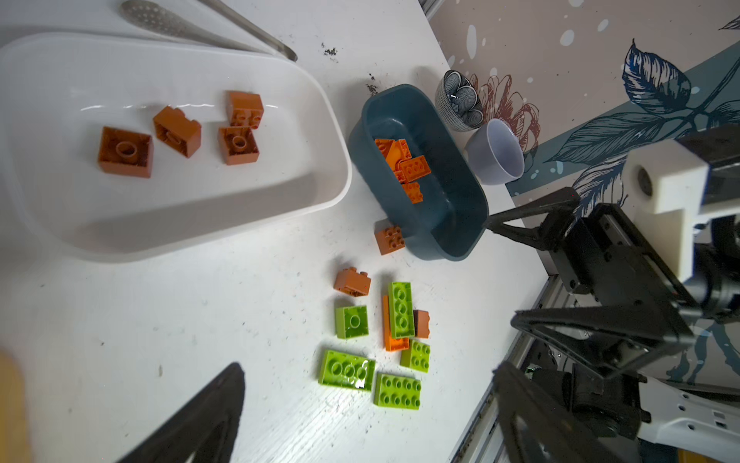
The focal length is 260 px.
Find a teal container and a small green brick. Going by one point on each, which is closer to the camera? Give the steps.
Teal container: pixel (440, 224), depth ≈ 44.9 cm
Small green brick: pixel (350, 317), depth ≈ 29.8 cm
Depths: 29.8 < 44.9
Closer: small green brick
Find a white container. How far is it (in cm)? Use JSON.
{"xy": [81, 82], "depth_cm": 20.8}
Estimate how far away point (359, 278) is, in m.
0.305
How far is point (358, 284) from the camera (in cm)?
30.2
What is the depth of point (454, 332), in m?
0.408
